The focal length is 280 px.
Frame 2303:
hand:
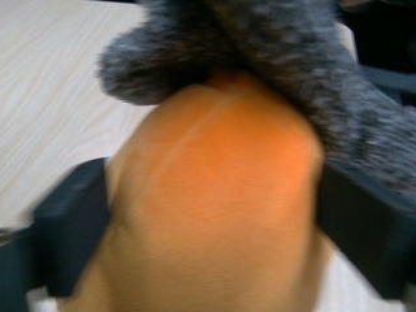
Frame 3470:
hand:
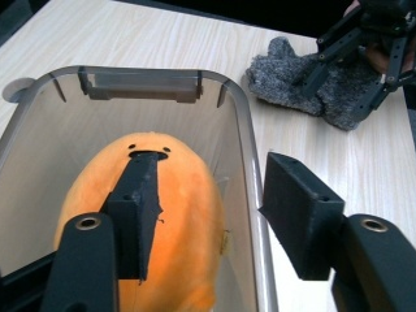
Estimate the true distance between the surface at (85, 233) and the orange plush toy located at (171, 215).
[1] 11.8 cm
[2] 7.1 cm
[1] 11.8 cm

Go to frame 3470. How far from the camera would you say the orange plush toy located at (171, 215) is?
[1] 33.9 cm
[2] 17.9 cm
[2] 17.9 cm

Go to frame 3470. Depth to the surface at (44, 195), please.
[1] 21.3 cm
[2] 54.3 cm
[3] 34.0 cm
[1] 21.3 cm

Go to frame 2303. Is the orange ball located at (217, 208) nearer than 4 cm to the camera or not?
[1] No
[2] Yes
[1] No

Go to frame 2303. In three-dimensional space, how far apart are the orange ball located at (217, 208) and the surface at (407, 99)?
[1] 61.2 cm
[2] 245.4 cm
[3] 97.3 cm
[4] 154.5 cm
[4] 154.5 cm

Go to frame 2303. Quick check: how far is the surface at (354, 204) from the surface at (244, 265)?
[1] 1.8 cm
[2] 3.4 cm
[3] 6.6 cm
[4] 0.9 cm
[2] 3.4 cm

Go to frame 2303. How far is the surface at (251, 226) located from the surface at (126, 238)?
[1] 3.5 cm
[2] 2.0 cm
[1] 3.5 cm

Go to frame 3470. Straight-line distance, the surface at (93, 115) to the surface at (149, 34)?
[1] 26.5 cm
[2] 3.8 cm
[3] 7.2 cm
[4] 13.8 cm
[1] 26.5 cm

